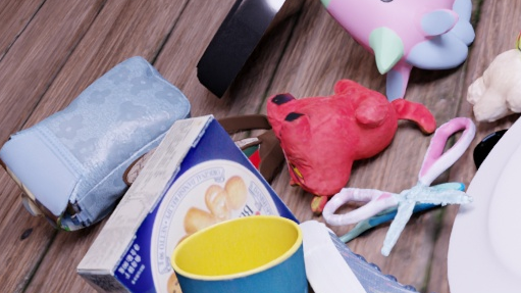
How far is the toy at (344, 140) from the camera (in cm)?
77.0
